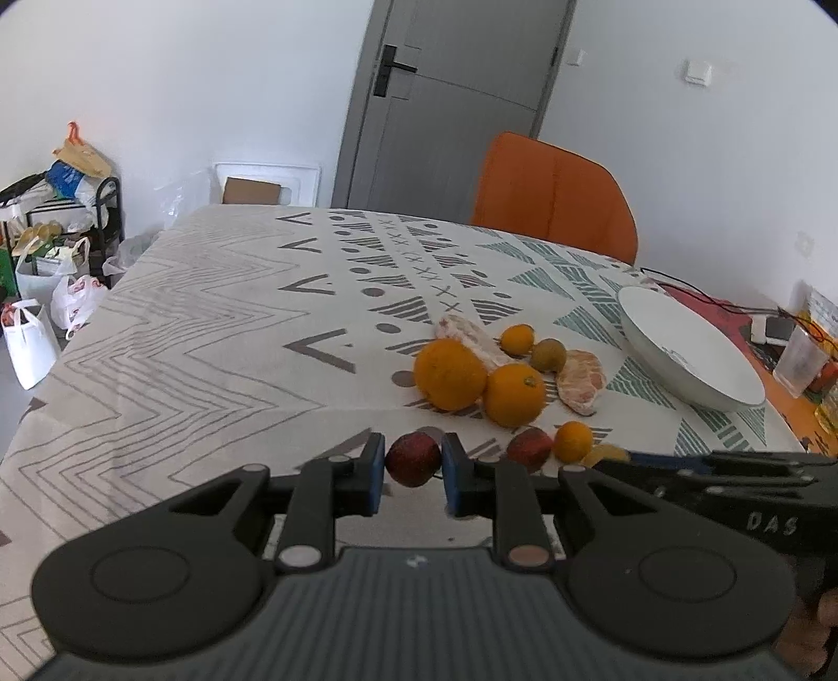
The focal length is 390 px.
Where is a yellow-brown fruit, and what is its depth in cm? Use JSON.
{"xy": [449, 374], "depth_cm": 21.1}
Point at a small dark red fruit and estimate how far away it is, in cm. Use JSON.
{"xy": [414, 457], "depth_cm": 13.0}
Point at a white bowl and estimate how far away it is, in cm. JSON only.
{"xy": [685, 351], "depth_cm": 37.7}
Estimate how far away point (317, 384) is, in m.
0.22
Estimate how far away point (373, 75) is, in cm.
128.2
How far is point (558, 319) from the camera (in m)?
0.35
